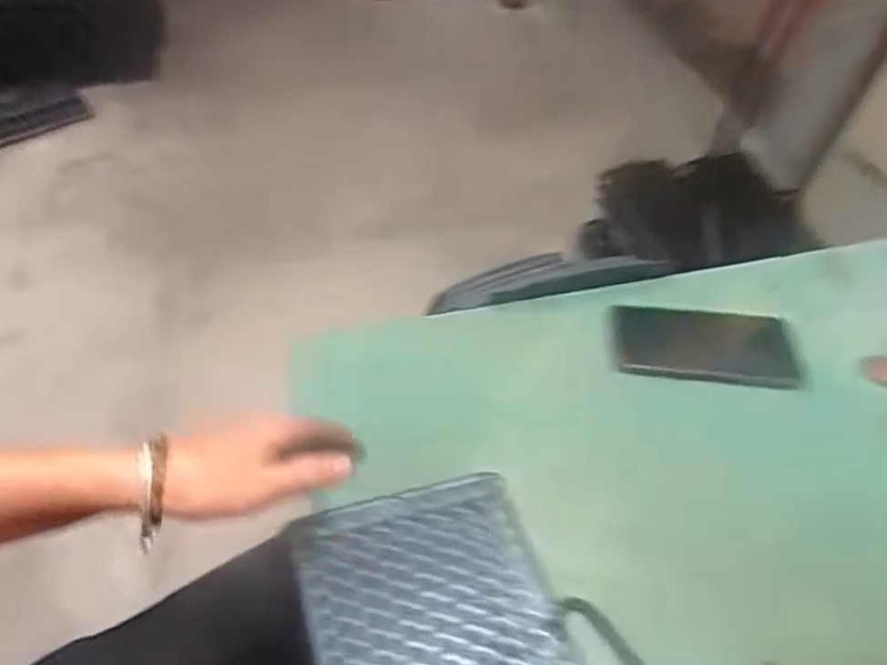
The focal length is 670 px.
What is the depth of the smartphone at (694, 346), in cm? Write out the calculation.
Edges: (610, 339), (797, 356)
Actual span across the view ≈ 16.9 cm
Span in pixels = √((797 - 610)² + (356 - 339)²) = 188 px
Distance = focal length × actual span / span in pixels = 670 × 16.9 / 188 = 60.2 cm
